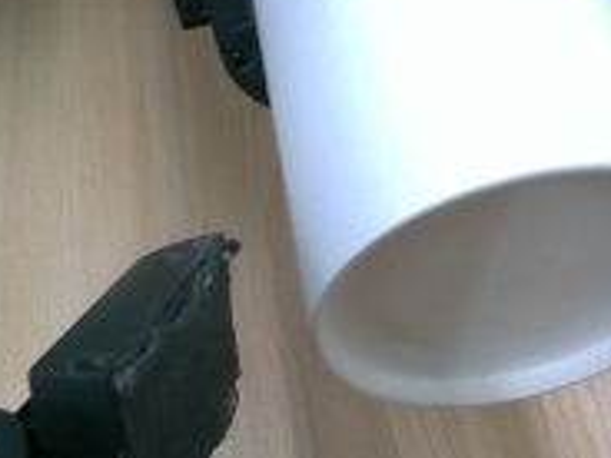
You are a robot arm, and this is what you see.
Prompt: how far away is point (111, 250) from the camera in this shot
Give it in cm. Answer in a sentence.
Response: The range from the camera to point (111, 250) is 24.3 centimeters.

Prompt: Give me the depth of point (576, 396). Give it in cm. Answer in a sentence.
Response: Point (576, 396) is at a depth of 17.3 centimeters.

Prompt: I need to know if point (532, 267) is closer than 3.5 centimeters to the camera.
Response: No.

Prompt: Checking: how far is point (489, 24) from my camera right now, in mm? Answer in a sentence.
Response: The distance from the camera to point (489, 24) is 82 millimeters.

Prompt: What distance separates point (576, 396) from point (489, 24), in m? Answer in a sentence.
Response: Measured in 3D, the distance from point (576, 396) to point (489, 24) is 0.121 meters.

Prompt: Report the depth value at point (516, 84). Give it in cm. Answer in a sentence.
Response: Point (516, 84) lies at roughly 6.8 centimeters from the camera.

